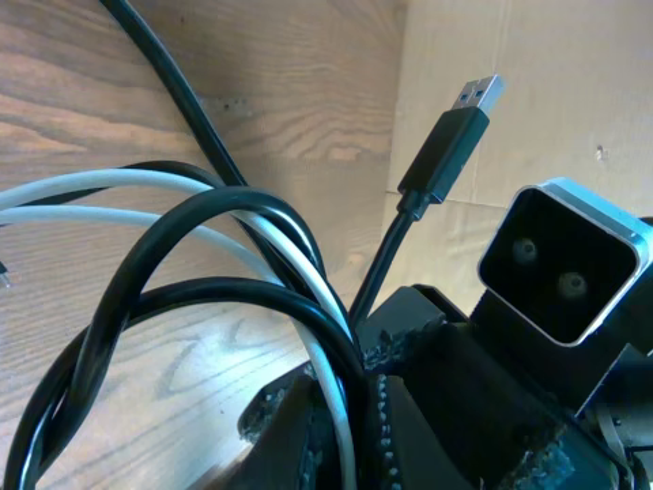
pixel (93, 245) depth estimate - 12.7 inches
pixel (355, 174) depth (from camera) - 29.0 inches
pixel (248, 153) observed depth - 18.3 inches
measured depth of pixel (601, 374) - 5.6 inches
